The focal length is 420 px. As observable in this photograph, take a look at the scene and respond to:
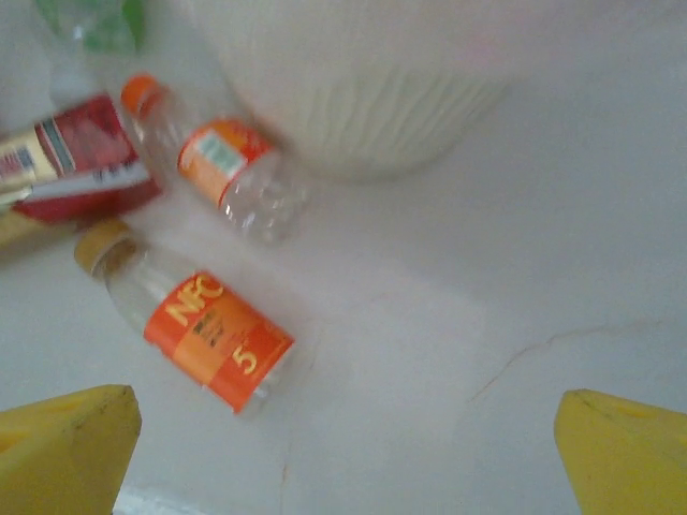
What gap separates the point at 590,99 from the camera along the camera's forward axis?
0.378 m

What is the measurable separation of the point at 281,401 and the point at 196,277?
10.9 centimetres

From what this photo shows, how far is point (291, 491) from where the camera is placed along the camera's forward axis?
0.947ft

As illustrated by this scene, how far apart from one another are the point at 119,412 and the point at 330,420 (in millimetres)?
232

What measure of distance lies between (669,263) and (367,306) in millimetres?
265

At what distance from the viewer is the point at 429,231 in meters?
0.335

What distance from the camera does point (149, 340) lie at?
25.3 cm

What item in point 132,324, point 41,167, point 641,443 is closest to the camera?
point 641,443

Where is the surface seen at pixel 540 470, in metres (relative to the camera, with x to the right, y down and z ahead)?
(0.148, 0.159, 0.312)

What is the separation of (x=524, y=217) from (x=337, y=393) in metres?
0.207

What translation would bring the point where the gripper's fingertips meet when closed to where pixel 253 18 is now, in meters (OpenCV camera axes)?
(-0.036, -0.127, 0.070)

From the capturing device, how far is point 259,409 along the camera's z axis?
296 millimetres

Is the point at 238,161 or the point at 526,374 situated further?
the point at 526,374

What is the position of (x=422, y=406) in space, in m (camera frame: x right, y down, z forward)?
(0.060, 0.109, 0.310)

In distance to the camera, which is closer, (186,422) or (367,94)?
(367,94)

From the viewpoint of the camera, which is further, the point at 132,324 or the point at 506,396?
the point at 506,396

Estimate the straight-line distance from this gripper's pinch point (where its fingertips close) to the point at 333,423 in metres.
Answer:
0.223

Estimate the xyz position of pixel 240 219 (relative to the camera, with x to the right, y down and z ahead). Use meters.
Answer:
(-0.066, -0.025, 0.277)

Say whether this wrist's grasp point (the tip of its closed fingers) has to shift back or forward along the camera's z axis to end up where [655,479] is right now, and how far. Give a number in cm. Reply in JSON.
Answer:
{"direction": "back", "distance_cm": 2.8}

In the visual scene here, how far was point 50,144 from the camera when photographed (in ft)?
0.811

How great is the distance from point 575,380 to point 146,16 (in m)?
0.444

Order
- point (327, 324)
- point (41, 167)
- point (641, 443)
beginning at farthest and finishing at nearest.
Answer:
point (327, 324) > point (41, 167) > point (641, 443)

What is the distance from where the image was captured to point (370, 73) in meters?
0.177

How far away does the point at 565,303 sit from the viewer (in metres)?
0.338

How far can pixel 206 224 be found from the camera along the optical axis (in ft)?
1.030

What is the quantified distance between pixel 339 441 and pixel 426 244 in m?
0.161

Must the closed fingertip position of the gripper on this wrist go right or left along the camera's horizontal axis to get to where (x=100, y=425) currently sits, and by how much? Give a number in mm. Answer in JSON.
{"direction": "left", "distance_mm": 48}
